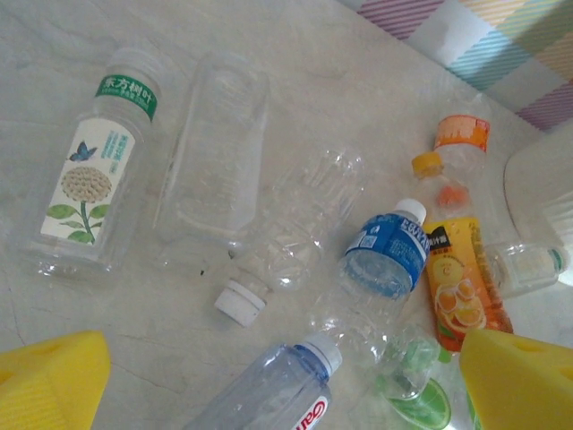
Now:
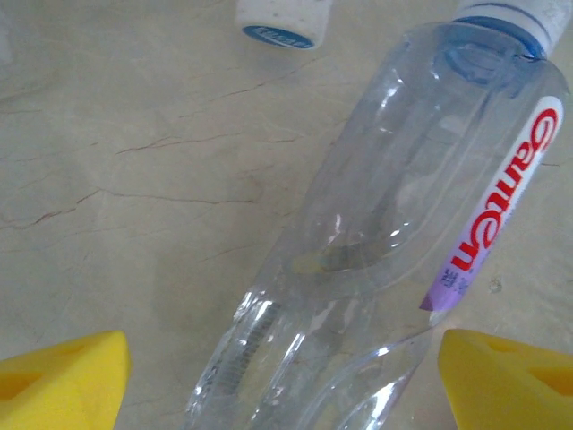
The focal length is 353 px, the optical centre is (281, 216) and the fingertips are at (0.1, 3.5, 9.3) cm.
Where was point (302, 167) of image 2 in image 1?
[212, 382]
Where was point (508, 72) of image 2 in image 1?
[313, 379]
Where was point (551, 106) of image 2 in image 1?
[323, 400]
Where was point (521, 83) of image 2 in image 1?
[315, 386]
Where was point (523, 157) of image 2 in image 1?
[308, 418]
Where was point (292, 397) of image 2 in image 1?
out of view
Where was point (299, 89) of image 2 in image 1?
[226, 339]
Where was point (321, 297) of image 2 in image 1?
out of view
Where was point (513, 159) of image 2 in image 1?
[304, 418]
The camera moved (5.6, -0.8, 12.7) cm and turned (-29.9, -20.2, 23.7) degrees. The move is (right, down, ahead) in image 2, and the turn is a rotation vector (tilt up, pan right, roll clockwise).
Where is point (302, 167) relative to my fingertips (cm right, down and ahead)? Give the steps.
In image 1: (212, 382)
Lens distortion: small
Corrected for the turn = (212, 382) rotated by (29.9, 20.2, -23.7) degrees = (368, 178)
Shift in x = 368 − 302 = 66 px
Pixels from centre = 368 − 281 = 87 px
Depth = (focal length × move right − pixels from centre × move ahead) ÷ shift = (353 × 5.6 − 87 × 12.7) ÷ 66 = (1976.8 − 1104.9) ÷ 66 = 871.9 ÷ 66 = 13.2 cm
Right of the camera = (x − centre x) × depth ÷ focal length = (302 − 281) × 13.2 ÷ 353 = 0.8 cm
Down from the camera = (y − centre y) × depth ÷ focal length = (167 − 216) × 13.2 ÷ 353 = -1.8 cm
Offset = (right, down, depth) − fingertips = (0.8, -1.8, 13.2) − (0.1, 3.5, 9.3) = (0.7, -5.3, 3.9) cm
Would the fingertips close on that exact spot? no
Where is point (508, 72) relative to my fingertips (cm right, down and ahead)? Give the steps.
In image 1: (313, 379)
Lens distortion: small
Corrected for the turn = (313, 379) rotated by (29.9, 20.2, -23.7) degrees = (468, 140)
Shift in y = 140 − 72 = 68 px
Pixels from centre = 140 − 216 = -76 px
Depth = (focal length × move down − pixels from centre × move ahead) ÷ shift = (353 × (-0.8) − (-76) × 12.7) ÷ 68 = (-282.4 − (-965.2)) ÷ 68 = 682.8 ÷ 68 = 10.0 cm
Right of the camera = (x − centre x) × depth ÷ focal length = (508 − 281) × 10.0 ÷ 353 = 6.4 cm
Down from the camera = (y − centre y) × depth ÷ focal length = (72 − 216) × 10.0 ÷ 353 = -4.1 cm
Offset = (right, down, depth) − fingertips = (6.4, -4.1, 10.0) − (0.1, 3.5, 9.3) = (6.3, -7.6, 0.7) cm
Would the fingertips close on that exact spot? no
